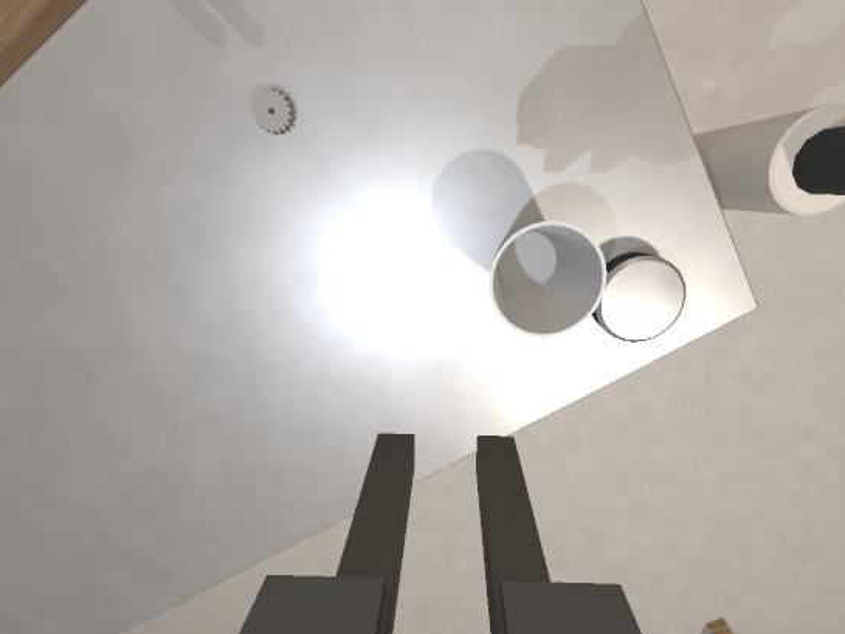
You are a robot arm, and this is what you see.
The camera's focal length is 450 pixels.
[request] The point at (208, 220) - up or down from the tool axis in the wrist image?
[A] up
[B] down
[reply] A
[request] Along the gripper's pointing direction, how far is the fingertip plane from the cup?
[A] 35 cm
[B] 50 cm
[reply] A
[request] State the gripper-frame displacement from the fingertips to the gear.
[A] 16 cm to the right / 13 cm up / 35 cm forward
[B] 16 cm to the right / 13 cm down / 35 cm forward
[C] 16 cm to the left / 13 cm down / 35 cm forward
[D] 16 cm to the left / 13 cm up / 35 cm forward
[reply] D
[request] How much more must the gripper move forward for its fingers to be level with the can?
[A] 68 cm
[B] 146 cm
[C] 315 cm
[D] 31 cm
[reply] D
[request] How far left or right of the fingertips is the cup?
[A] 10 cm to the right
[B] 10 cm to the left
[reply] A
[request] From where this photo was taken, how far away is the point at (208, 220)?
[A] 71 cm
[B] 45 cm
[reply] B
